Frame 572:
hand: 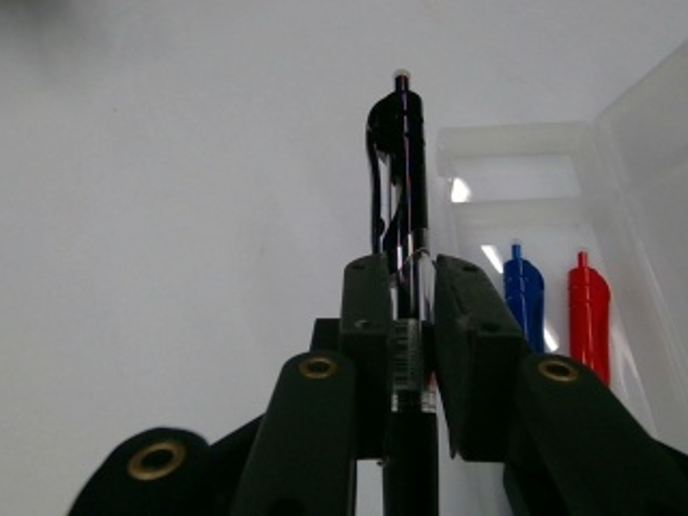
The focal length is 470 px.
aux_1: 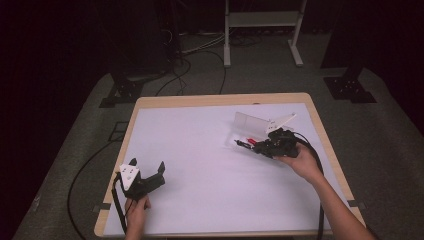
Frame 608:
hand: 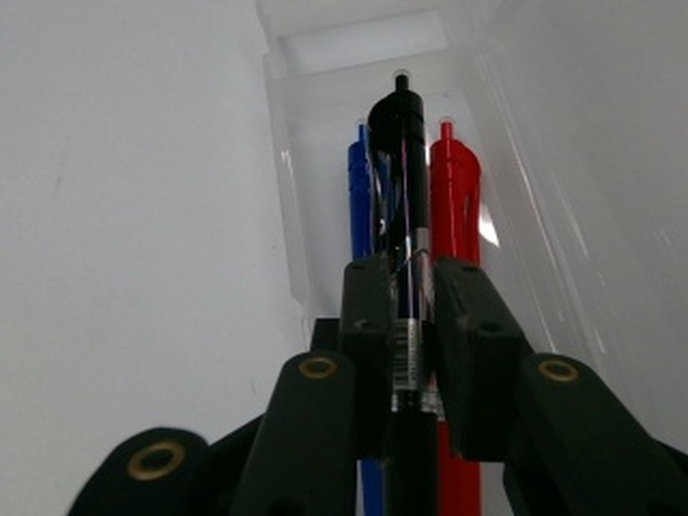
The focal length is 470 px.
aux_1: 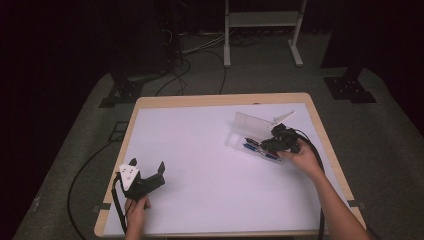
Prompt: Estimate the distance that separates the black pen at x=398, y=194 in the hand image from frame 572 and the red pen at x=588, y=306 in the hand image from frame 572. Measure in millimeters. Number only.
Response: 121

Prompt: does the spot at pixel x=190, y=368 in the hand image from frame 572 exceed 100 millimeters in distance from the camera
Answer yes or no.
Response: Yes

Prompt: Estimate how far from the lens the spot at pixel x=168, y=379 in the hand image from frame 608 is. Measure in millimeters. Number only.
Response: 143

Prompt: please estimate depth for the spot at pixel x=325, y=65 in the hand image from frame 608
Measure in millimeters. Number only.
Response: 179

